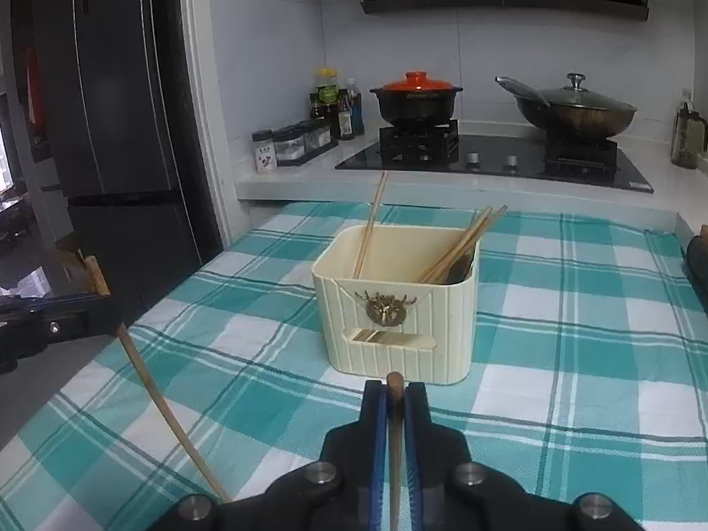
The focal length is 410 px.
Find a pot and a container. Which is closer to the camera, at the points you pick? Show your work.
Pot: at (573, 111), depth ≈ 76.9 cm
Container: at (383, 323), depth ≈ 38.4 cm
Comparison: 38.4 < 76.9
Closer: container
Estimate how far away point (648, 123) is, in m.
1.017
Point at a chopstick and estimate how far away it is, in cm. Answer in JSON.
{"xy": [367, 230], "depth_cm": 47.2}
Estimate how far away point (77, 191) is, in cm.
117.2
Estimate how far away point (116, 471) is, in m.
0.313
